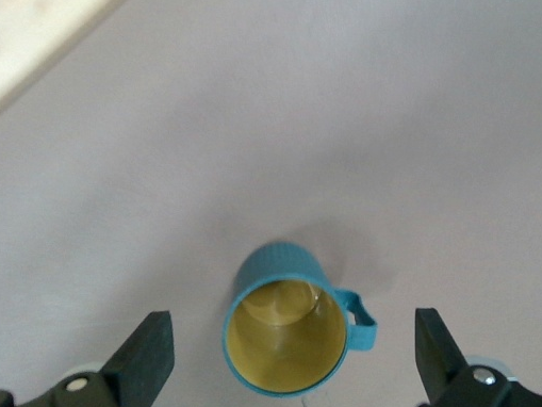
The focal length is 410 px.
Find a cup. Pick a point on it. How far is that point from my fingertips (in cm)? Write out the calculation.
Where the fingertips would meet: pixel (293, 315), depth ≈ 16.4 cm
Cup: pixel (289, 335), depth ≈ 34.3 cm
Ahead = object depth - fingertip depth = 34.3 - 16.4 = 17.9 cm
Right of the fingertips ≈ -1.6 cm
Down from the fingertips ≈ 8.1 cm
Distance = sqrt(ahead^2 + right^2 + down^2) = sqrt(17.9^2 + (-1.6)^2 + 8.1^2) = 19.7 cm
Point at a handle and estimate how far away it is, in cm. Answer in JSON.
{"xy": [362, 331], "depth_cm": 28.2}
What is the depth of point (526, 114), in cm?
37.6
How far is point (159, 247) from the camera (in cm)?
34.2
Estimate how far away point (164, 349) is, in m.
0.142
